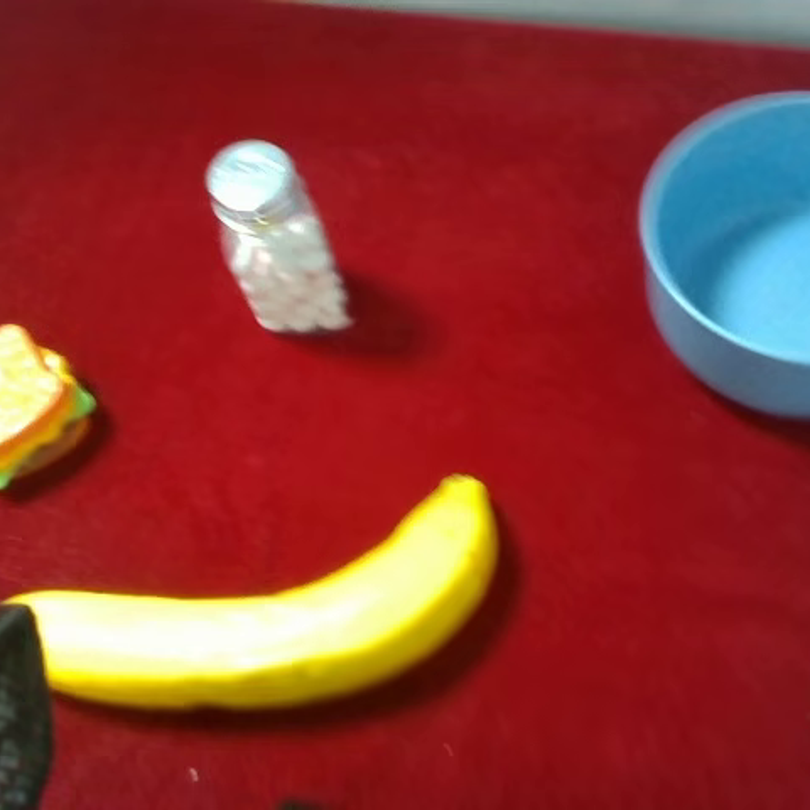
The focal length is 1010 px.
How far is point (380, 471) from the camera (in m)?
0.393
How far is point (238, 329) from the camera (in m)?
0.436
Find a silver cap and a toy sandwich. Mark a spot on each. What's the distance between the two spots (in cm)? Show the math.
Silver cap: at (252, 181), depth ~ 36.2 cm
Toy sandwich: at (7, 405), depth ~ 40.0 cm
Difference across the image ~ 12.8 cm
Depth difference = 40.0 - 36.2 = 3.8 cm
Total distance = sqrt(difference across the image**2 + depth difference**2) = sqrt(12.8**2 + 3.8**2) = 13.4 cm
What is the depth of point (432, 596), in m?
0.338
